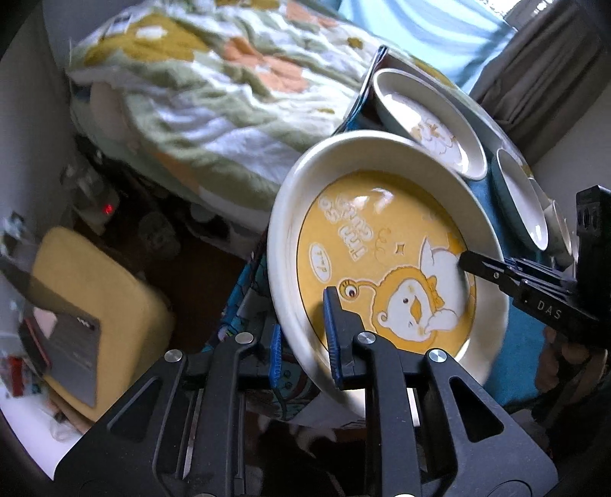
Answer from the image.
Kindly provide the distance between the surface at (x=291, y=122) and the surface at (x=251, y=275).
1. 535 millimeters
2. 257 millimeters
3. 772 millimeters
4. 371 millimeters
4.
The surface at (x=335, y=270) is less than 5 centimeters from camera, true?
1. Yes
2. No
2.
